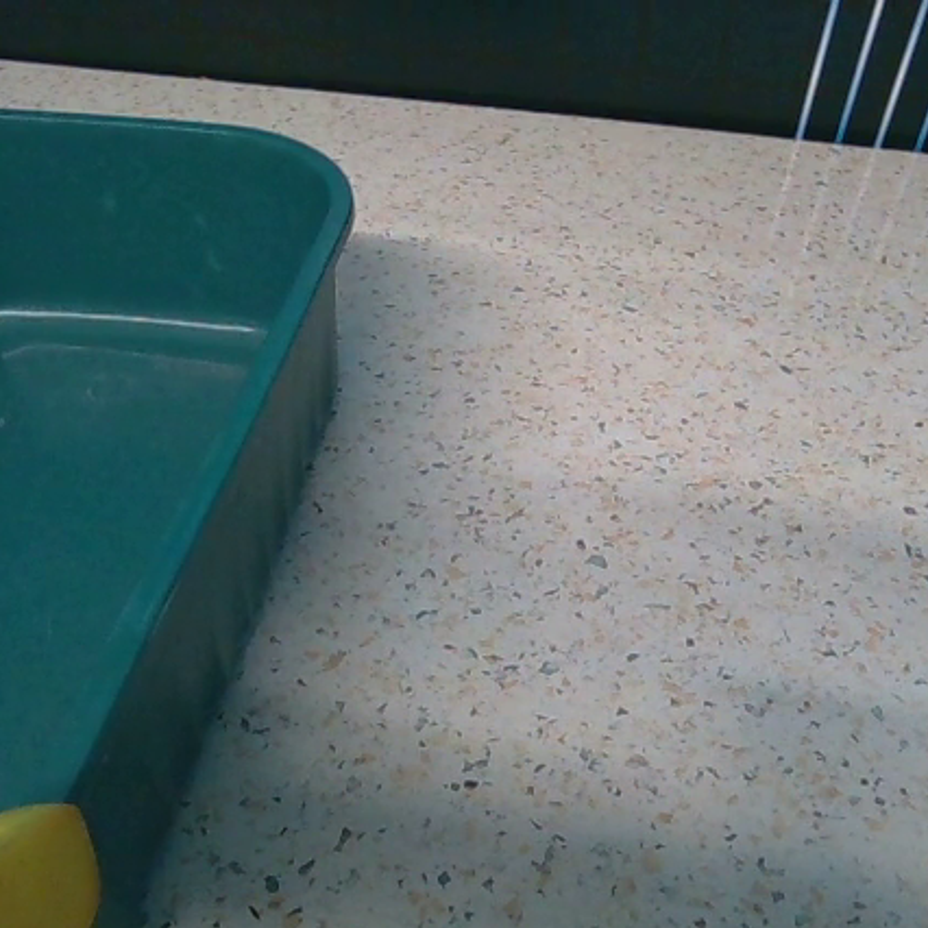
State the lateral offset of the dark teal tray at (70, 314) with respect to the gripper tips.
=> 14.1 cm to the left
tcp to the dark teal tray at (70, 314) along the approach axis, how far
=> 20.6 cm
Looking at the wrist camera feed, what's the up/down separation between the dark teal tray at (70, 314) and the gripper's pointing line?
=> 1.4 cm up
